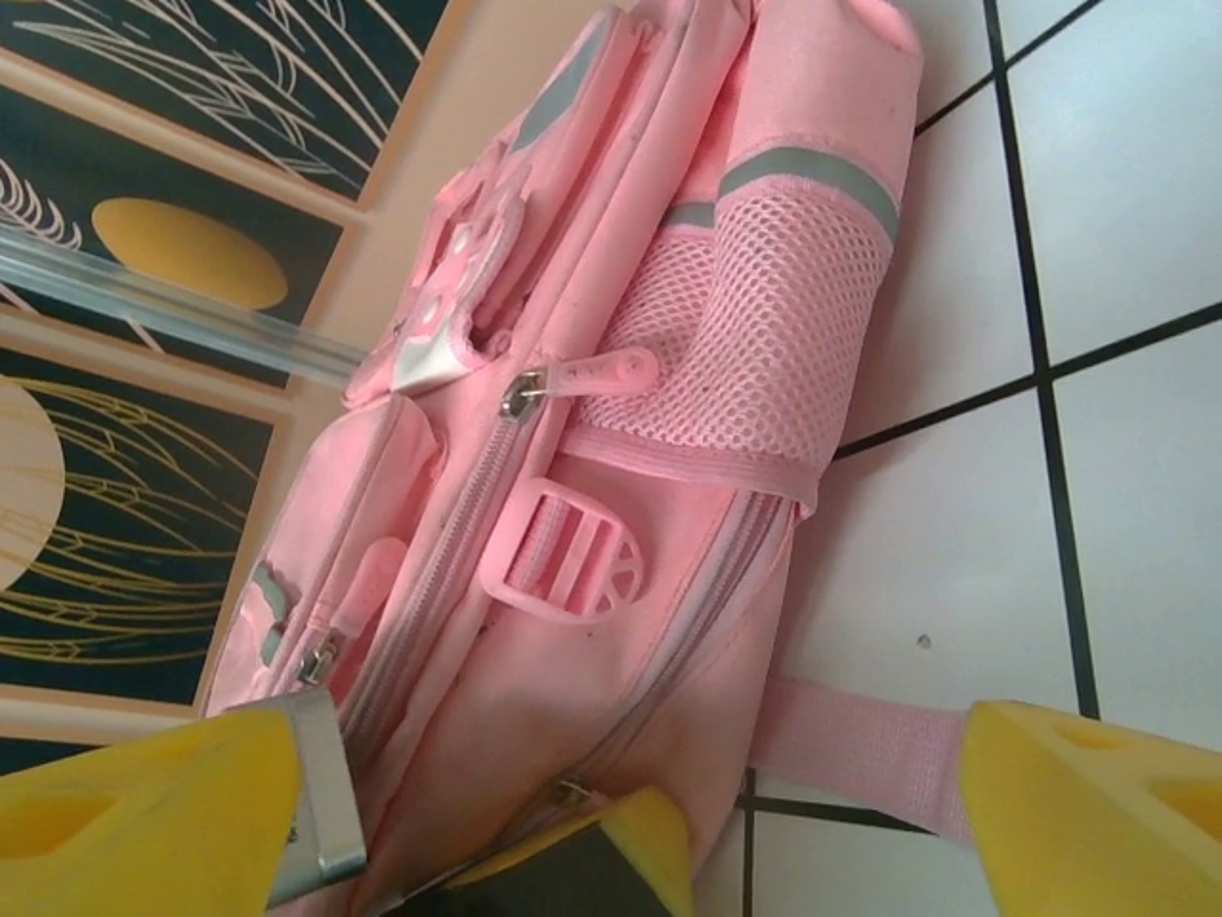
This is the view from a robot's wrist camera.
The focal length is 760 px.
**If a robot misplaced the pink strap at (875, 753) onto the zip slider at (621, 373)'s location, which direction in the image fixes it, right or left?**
right

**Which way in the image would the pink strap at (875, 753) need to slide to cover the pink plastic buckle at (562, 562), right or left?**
left

